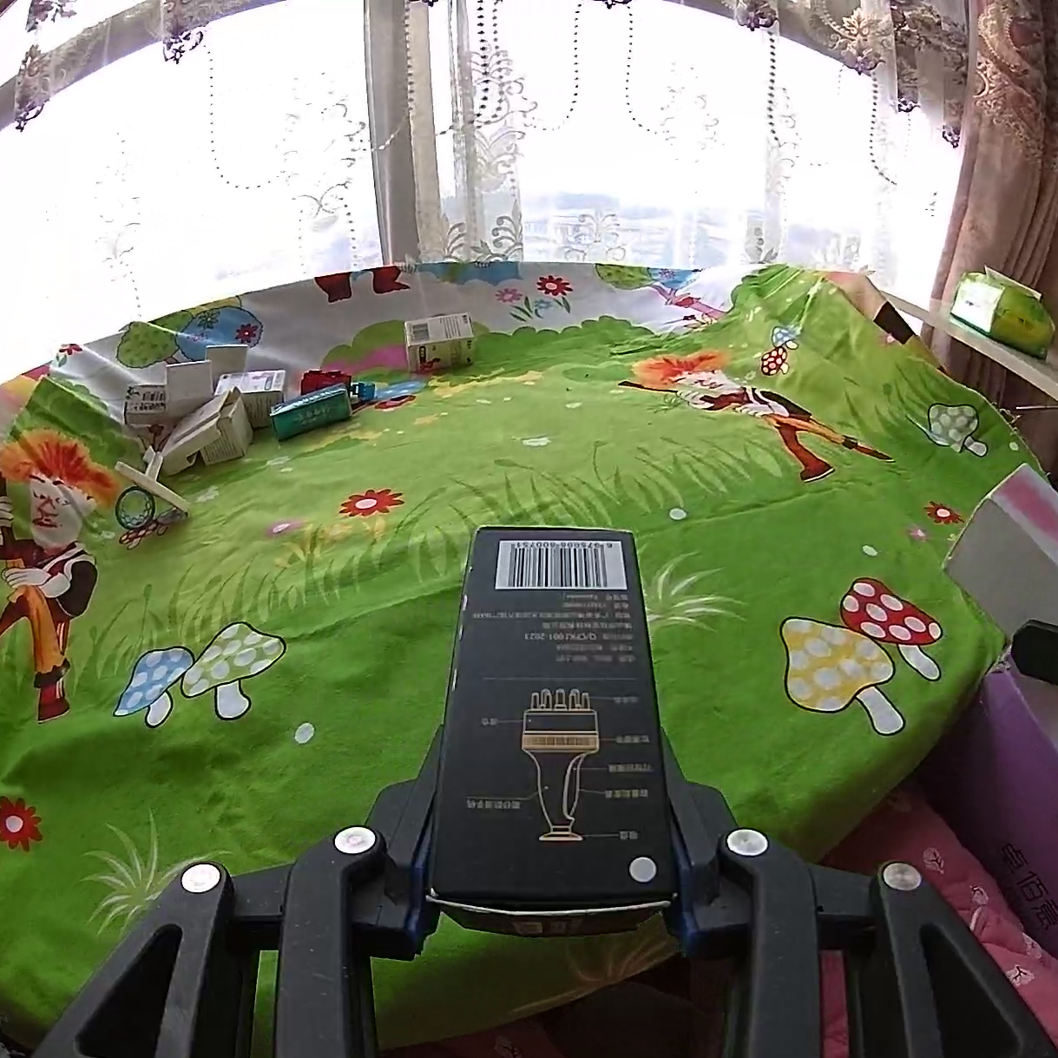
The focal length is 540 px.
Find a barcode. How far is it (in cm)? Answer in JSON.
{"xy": [529, 565], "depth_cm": 11.5}
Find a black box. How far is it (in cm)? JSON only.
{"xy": [554, 835], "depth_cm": 7.7}
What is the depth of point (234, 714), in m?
0.201
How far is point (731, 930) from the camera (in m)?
0.062
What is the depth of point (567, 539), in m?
0.120
